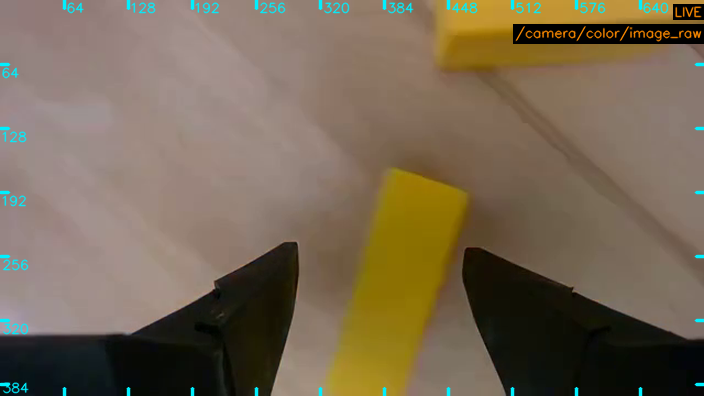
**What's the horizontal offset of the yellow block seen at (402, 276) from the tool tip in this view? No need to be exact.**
4 mm right.

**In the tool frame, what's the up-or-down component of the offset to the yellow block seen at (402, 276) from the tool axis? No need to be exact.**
3 mm down.

